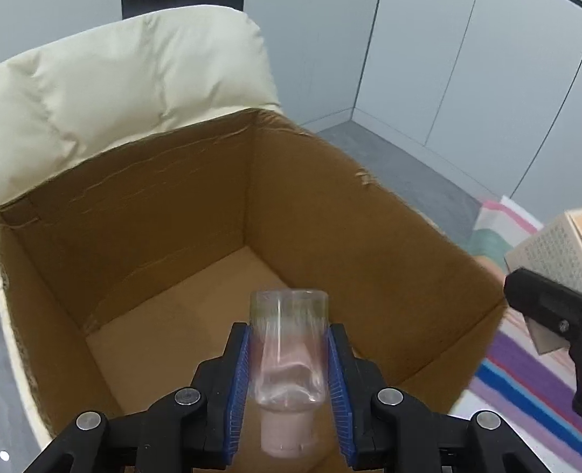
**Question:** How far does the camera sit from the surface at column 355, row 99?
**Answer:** Roughly 62.8in

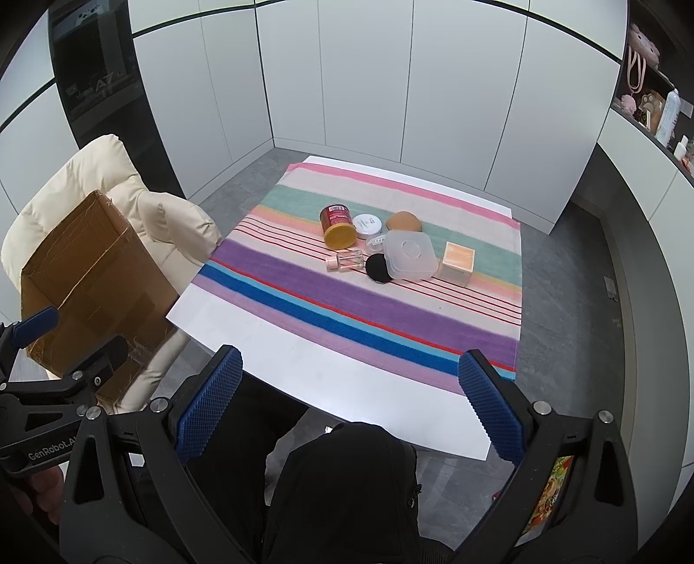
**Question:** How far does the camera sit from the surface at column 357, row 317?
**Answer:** Roughly 15.4in

